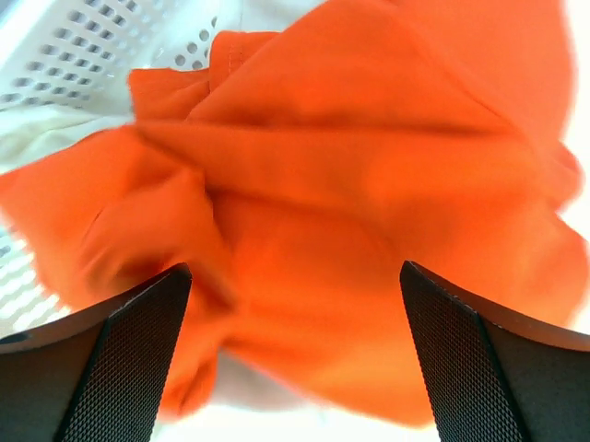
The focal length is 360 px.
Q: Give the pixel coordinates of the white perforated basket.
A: (83, 46)
